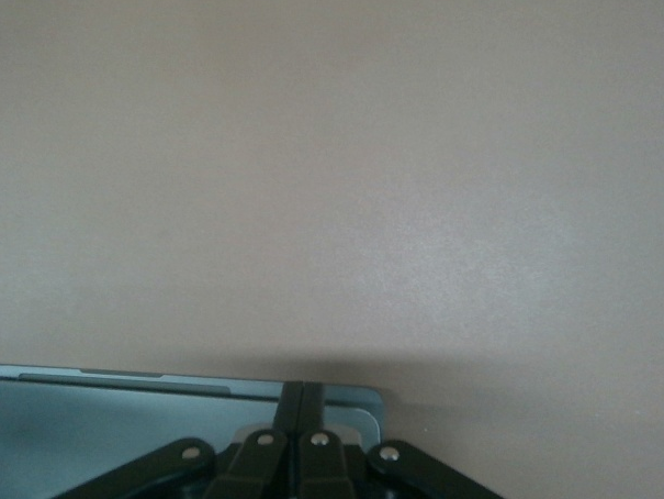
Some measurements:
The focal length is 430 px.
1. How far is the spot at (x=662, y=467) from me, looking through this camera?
20 cm.
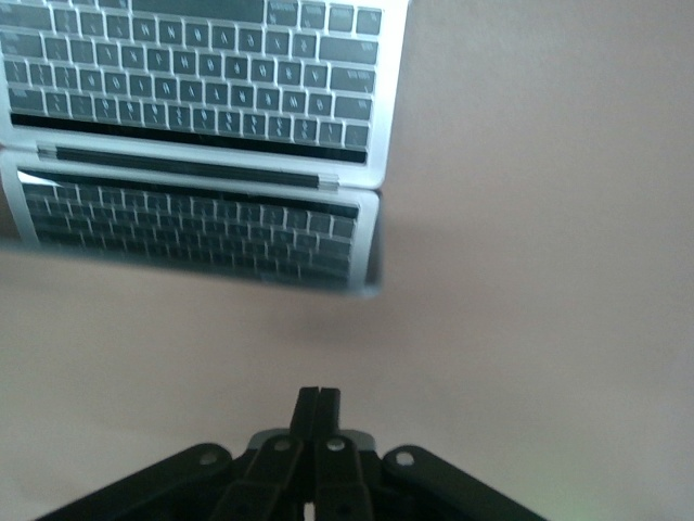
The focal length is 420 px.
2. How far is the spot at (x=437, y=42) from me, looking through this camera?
29 cm.
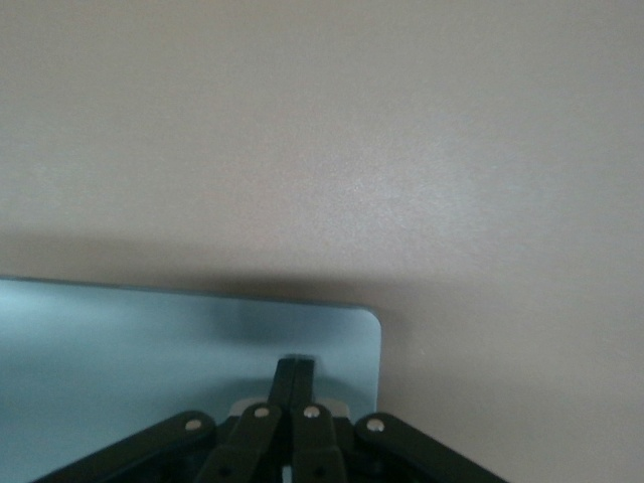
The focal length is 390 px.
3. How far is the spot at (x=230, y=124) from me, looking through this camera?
19 cm.
